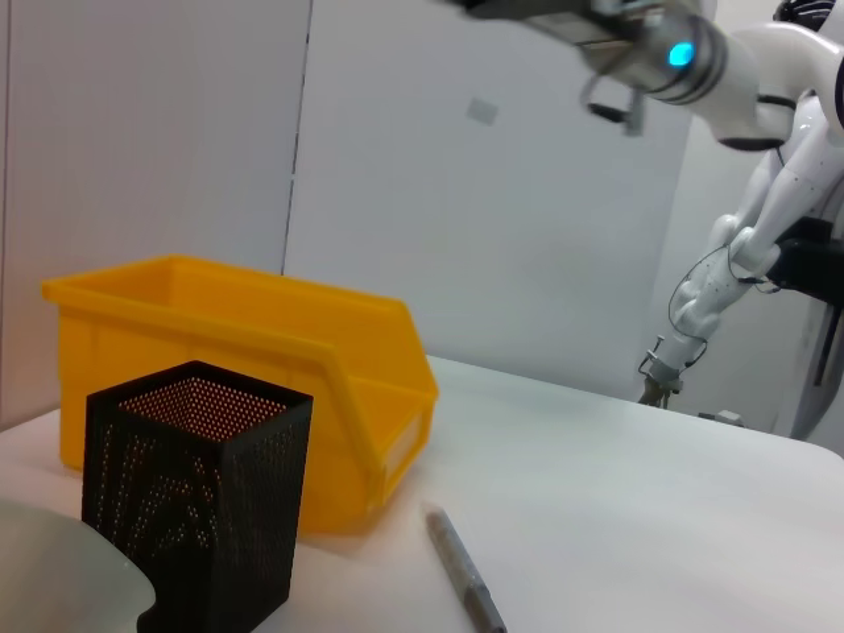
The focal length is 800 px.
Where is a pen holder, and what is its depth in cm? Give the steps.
Position in the image: (198, 445)
Edge pixels: (84, 492), (299, 504)
Size in the image = √((299 - 84)² + (504 - 492)²) = 215 px
Real size ≈ 9.5 cm
Depth = focal length × real size / size in the image = 800 × 9.5 / 215 = 35.3 cm
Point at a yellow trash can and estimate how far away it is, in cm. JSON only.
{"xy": [367, 431], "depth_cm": 43.7}
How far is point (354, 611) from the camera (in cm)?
40.7
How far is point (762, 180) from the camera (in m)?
1.912
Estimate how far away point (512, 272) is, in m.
0.840
